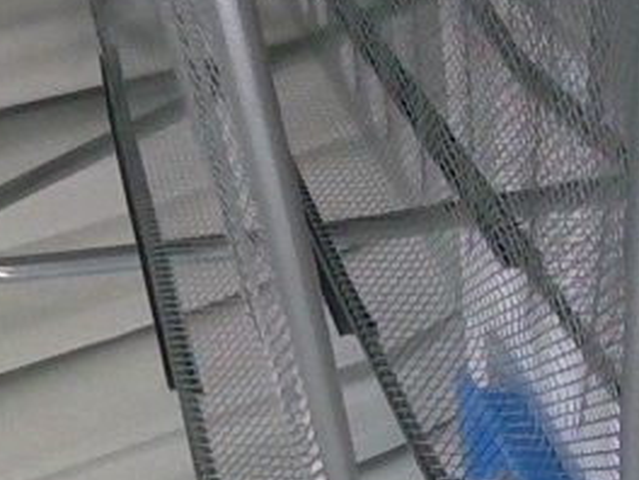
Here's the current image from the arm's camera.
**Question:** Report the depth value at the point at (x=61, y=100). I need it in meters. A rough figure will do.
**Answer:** Somewhere near 0.47 m.

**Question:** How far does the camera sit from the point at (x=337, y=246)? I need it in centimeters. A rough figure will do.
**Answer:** It's about 30 cm away.

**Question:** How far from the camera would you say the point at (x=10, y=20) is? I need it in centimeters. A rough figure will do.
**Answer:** I'd estimate 44 cm.

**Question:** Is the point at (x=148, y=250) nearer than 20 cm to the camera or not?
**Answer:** no

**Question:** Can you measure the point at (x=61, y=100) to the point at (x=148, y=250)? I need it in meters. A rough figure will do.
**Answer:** Close to 0.18 m.

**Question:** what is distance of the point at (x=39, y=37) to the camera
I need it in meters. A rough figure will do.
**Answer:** Looks like 0.45 m.

